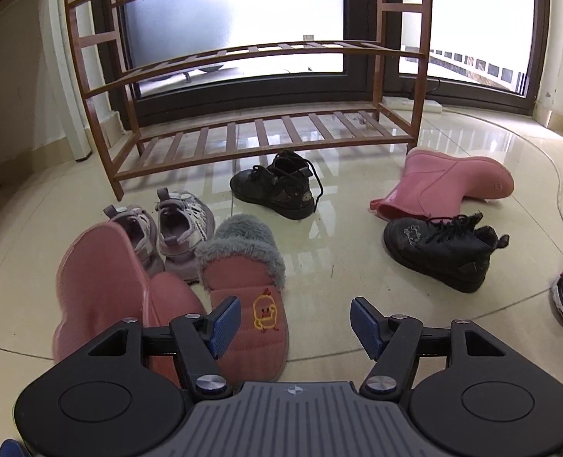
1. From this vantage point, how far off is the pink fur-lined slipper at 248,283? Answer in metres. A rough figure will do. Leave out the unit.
0.29
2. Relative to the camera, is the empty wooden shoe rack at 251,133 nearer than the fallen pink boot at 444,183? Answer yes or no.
No
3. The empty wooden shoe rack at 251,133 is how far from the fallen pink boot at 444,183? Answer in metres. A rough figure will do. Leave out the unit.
0.45
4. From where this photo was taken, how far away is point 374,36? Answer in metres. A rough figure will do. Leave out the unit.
0.78
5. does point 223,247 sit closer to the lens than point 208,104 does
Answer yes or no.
Yes
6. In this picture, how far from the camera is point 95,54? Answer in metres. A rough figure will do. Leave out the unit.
0.69
